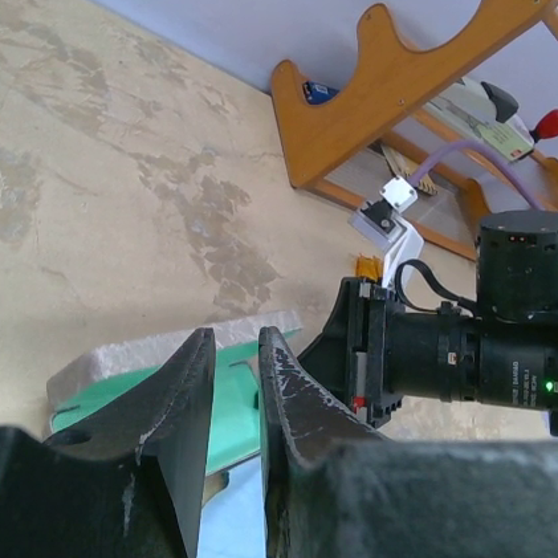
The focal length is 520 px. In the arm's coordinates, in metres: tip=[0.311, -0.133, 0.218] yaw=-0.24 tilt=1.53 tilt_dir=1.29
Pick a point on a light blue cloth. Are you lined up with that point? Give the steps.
Light blue cloth: at (233, 516)
Where the gripper would land if lowered straight down: (8, 490)
Gap right in the picture ≈ 0.147 m
Gap up in the picture ≈ 0.007 m, after correcting for the viewing angle (in raw pixels, the point is below the landing spot)
Picture right, in the arm's axes = (cos(yaw), sin(yaw)) = (cos(-0.24), sin(-0.24)) = (0.971, -0.238)
Picture up, in the arm's axes = (-sin(yaw), cos(yaw)) = (0.238, 0.971)
Move = gap right × picture right + gap up × picture up = 0.147 × (0.971, -0.238) + 0.007 × (0.238, 0.971) = (0.144, -0.028) m
Target = tip + move = (0.311, -0.133) + (0.144, -0.028) = (0.455, -0.161) m
Distance to move = √(0.144² + (-0.028)²) = 0.147 m
Lined up (within 0.02 m)? 0.147 ≥ 0.02, so no
